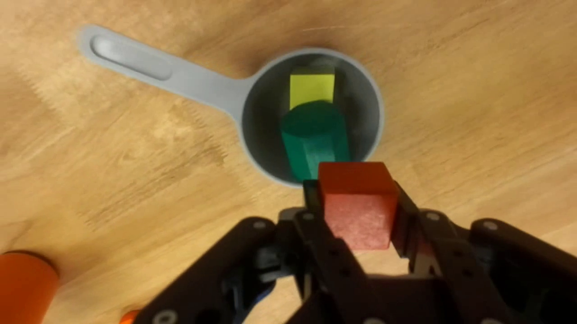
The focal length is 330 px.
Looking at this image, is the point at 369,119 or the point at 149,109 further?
the point at 149,109

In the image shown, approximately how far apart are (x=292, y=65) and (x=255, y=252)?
0.482 ft

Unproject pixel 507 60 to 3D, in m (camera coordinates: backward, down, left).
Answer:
(-0.248, -0.077, -0.163)

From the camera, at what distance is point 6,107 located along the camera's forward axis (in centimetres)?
23.0

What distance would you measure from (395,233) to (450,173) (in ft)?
0.549

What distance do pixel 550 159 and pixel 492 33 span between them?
0.446ft

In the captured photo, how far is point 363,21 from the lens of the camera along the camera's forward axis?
226 mm

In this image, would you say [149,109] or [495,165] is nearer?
[149,109]

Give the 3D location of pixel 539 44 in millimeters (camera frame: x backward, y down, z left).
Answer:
(-244, -88, -184)

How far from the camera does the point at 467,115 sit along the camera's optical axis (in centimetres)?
26.5

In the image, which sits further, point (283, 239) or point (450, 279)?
point (283, 239)

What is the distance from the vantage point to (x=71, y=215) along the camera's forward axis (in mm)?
273

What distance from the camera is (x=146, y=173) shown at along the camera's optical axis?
0.861 ft

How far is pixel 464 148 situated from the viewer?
10.99 inches

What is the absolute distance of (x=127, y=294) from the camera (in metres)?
0.318

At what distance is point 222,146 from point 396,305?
197mm

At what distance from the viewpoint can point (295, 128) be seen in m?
0.192
